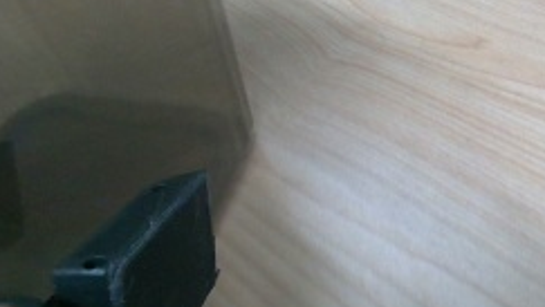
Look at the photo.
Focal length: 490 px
<question>closer one? point (532, 101) / point (400, 32)</question>
<answer>point (532, 101)</answer>
<question>Give me the range from the camera to point (469, 211).</question>
<answer>6.0 in</answer>
<question>How far back from the lens is point (429, 52)?</question>
<answer>8.2 in</answer>
